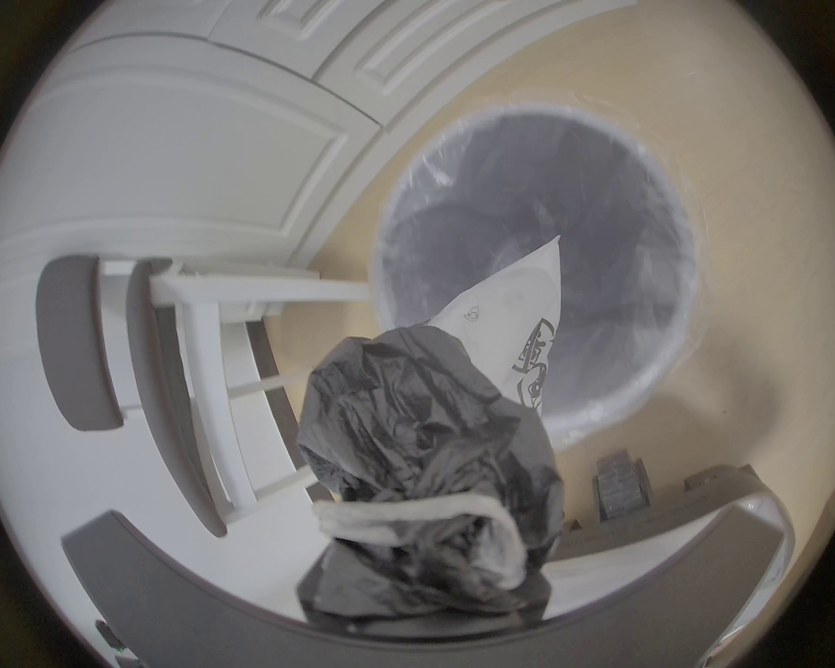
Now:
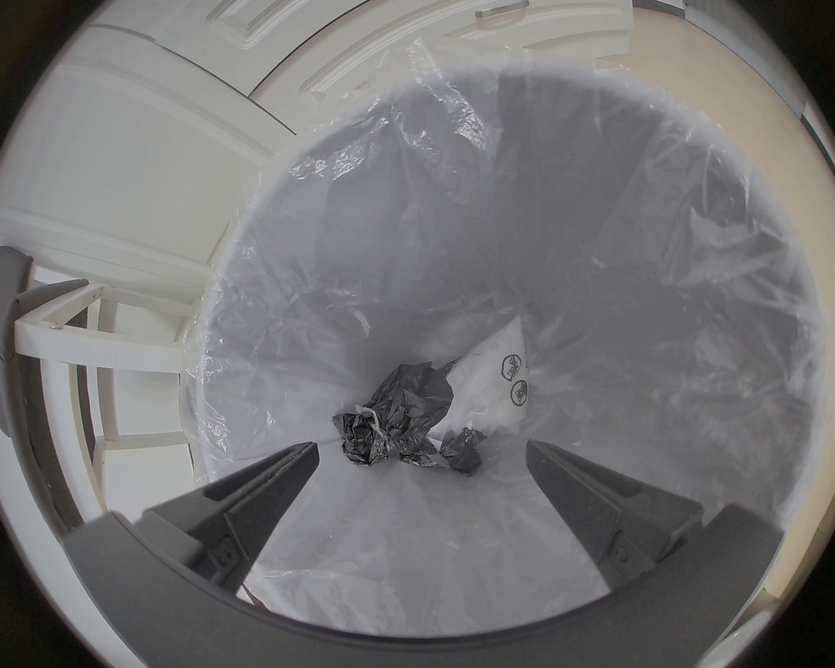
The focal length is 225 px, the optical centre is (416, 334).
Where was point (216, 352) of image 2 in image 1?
[388, 261]
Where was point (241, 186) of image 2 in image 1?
[309, 156]
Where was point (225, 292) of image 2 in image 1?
[397, 224]
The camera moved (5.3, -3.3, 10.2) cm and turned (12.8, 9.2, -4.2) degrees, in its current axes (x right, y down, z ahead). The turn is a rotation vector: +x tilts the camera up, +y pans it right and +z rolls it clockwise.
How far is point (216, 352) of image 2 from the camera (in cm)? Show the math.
Same point in image 1: (388, 261)
Lens distortion: too large to triangulate
Estimated depth ≈ 9.4 cm
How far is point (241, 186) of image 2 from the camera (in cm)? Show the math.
Same point in image 1: (309, 156)
Lens distortion: too large to triangulate
Estimated depth ≈ 28.2 cm
